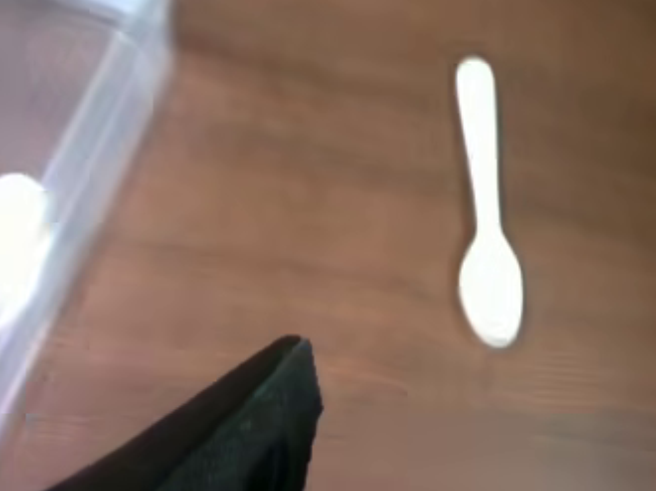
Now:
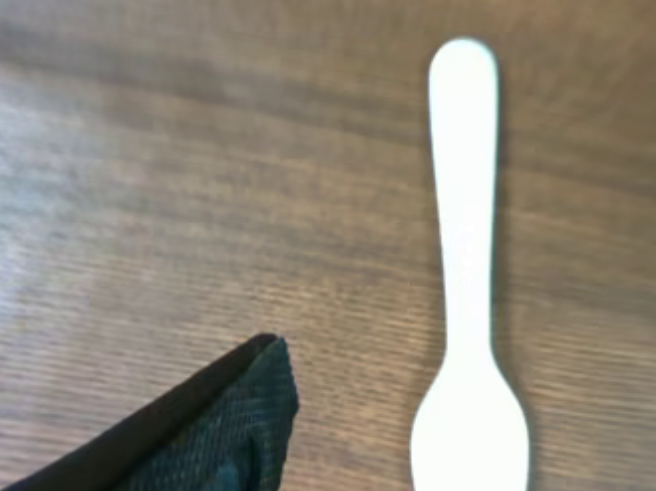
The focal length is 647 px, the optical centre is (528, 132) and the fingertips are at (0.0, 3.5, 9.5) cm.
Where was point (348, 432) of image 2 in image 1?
[419, 278]
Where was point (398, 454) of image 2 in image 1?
[450, 292]
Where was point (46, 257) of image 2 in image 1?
[235, 168]
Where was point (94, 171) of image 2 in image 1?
[258, 122]
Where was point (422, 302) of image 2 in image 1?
[457, 205]
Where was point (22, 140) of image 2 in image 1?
[214, 102]
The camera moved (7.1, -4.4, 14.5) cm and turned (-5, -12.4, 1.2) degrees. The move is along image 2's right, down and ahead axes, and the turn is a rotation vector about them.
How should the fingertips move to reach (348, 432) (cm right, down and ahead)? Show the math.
Match in image 1: (419, 278)
Lens distortion: small
Corrected for the turn = (419, 278) rotated by (5, 12.4, -1.2) degrees = (563, 219)
Shift in x = 563 - 348 = 215 px
Pixels from centre = 563 - 528 = 35 px
Depth = (focal length * move right - pixels from centre * move ahead) / shift = (647 * 7.1 - 35 * 14.5) / 215 = (4593.7 - 507.5) / 215 = 4086.2 / 215 = 19.0 cm
Right of the camera = (x - centre x) * depth / focal length = (348 - 528) * 19.0 / 647 = -5.3 cm
Down from the camera = (y - centre y) * depth / focal length = (432 - 132) * 19.0 / 647 = 8.8 cm
From the fingertips = (right, down, depth) - fingertips = (-5.3, 8.8, 19.0) - (0.0, 3.5, 9.5) = (-5.3, 5.3, 9.5) cm
Between the fingers? no
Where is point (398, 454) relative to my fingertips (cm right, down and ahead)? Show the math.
Match in image 1: (450, 292)
Lens distortion: small
Corrected for the turn = (450, 292) rotated by (5, 12.4, -1.2) degrees = (594, 233)
Shift in y = 233 - 454 = -221 px
Pixels from centre = 233 - 132 = 101 px
Depth = (focal length * move down - pixels from centre * move ahead) / shift = (647 * (-4.4) - 101 * 14.5) / (-221) = (-2846.8 - 1464.5) / (-221) = -4311.3 / (-221) = 19.5 cm
Right of the camera = (x - centre x) * depth / focal length = (398 - 528) * 19.5 / 647 = -3.9 cm
Down from the camera = (y - centre y) * depth / focal length = (454 - 132) * 19.5 / 647 = 9.7 cm
From the fingertips = (right, down, depth) - fingertips = (-3.9, 9.7, 19.5) - (0.0, 3.5, 9.5) = (-3.9, 6.2, 10.0) cm
Between the fingers? no
